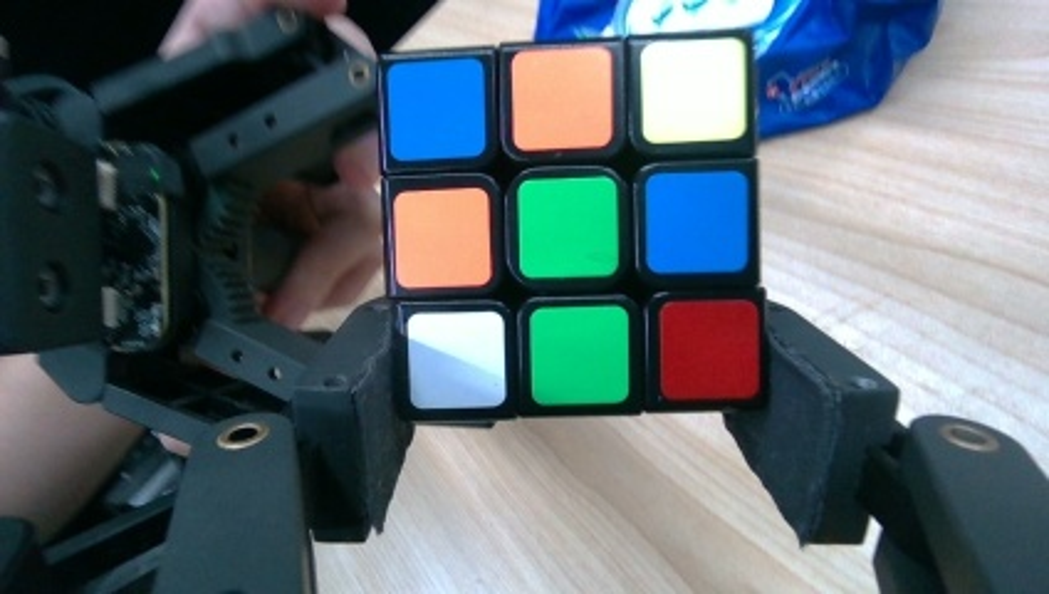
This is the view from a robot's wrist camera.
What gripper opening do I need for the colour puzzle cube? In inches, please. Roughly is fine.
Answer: 2 in
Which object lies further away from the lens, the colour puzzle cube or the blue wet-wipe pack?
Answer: The blue wet-wipe pack
